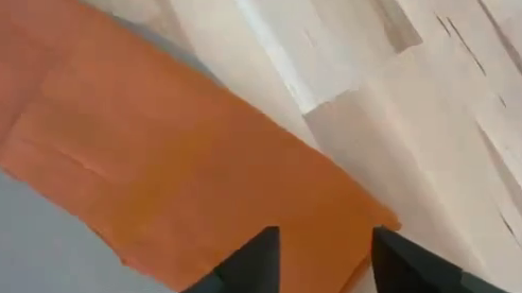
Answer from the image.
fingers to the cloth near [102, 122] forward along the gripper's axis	11.7 centimetres.
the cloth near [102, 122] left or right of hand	Left.
